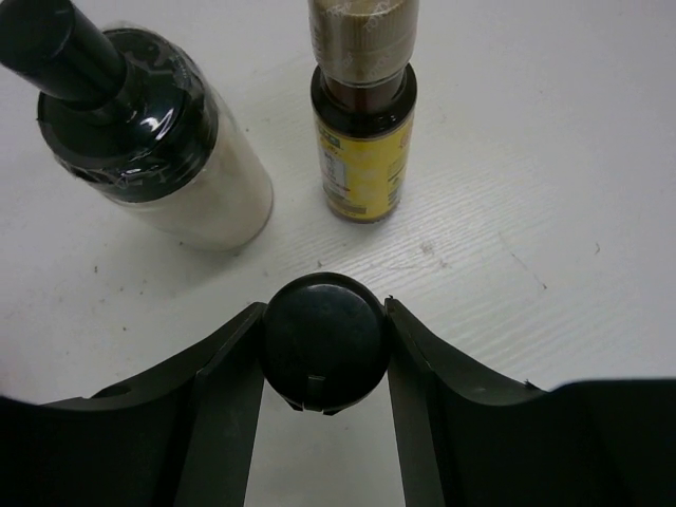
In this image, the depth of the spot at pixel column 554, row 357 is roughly 8.7 in.
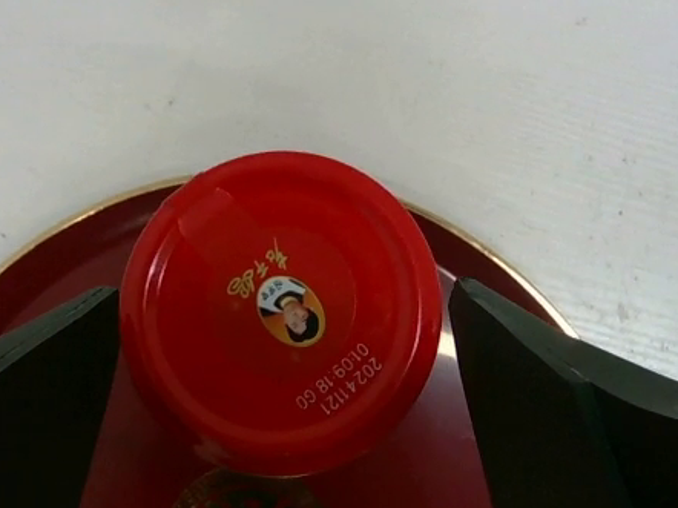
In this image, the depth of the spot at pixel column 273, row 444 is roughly 4.6 in.
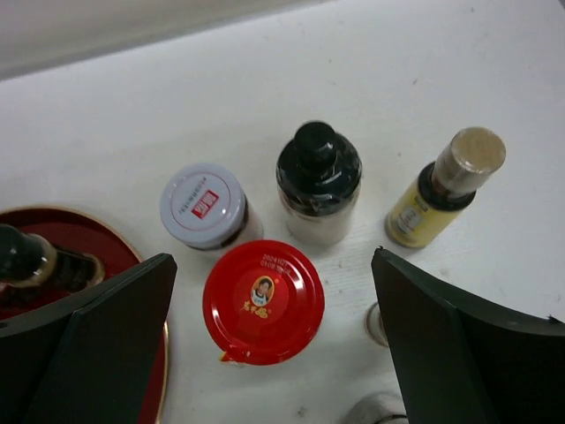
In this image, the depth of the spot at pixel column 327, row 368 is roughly 11.6 in.
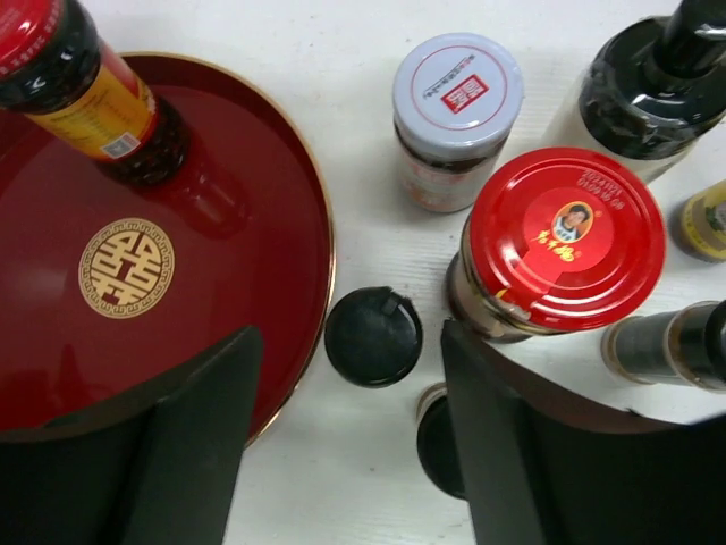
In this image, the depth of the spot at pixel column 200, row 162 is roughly 12.5 in.
